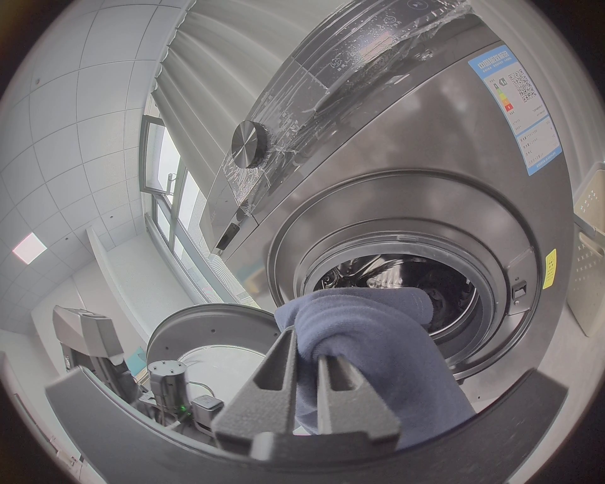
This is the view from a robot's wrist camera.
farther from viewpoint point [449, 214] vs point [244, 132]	point [244, 132]
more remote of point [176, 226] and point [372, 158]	point [176, 226]
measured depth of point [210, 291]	287.1 cm
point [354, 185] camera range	15.6 cm
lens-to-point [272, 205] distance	21.6 cm
